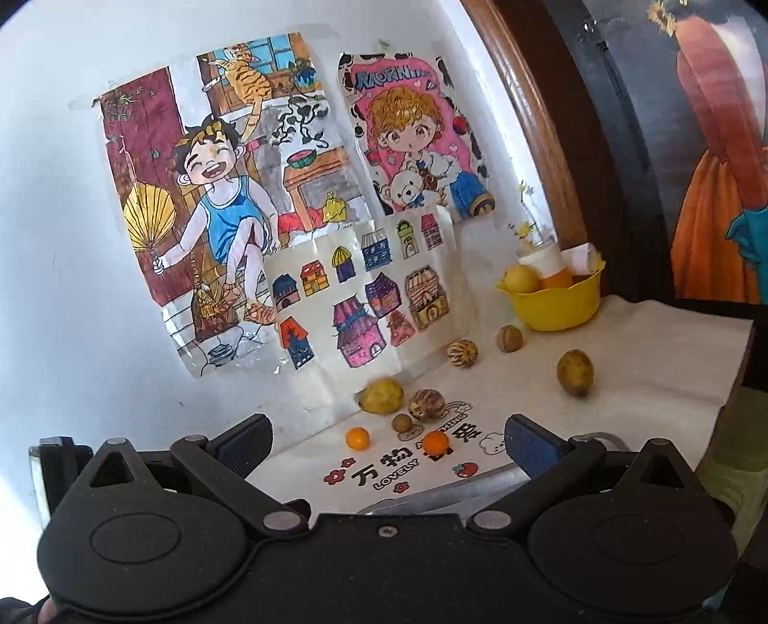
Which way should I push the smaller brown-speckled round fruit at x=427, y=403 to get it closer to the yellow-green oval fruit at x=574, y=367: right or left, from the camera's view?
right
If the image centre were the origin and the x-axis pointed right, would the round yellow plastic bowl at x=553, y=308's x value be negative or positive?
positive
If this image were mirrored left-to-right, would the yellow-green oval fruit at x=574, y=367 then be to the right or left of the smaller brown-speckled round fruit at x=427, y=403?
left
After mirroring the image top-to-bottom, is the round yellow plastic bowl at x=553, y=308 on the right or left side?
right
